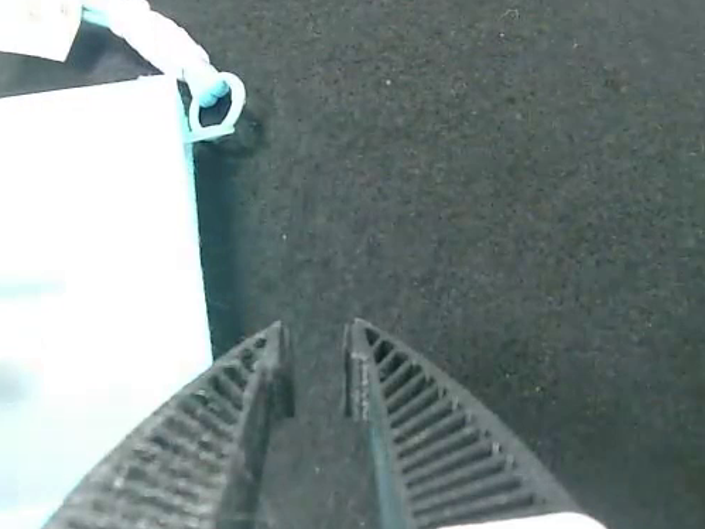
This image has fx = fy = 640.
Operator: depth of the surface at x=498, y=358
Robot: From the viewpoint of this photo, the surface at x=498, y=358 is 18.0cm away.
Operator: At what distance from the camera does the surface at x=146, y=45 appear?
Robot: Relative to the camera, the surface at x=146, y=45 sits at a depth of 22.1cm.
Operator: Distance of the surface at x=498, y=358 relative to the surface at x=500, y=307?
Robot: In the real scene, the surface at x=500, y=307 and the surface at x=498, y=358 are separated by 1.5cm, point to point.
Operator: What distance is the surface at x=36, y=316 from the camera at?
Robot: Seen from the camera, the surface at x=36, y=316 lies at a depth of 18.7cm.
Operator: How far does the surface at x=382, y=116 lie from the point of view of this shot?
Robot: Relative to the camera, the surface at x=382, y=116 sits at a depth of 21.4cm.
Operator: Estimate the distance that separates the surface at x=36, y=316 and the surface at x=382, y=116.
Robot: In the real scene, the surface at x=36, y=316 and the surface at x=382, y=116 are separated by 12.4cm, point to point.
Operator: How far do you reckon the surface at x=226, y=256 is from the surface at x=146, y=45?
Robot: The straight-line distance between the surface at x=226, y=256 and the surface at x=146, y=45 is 8.5cm.
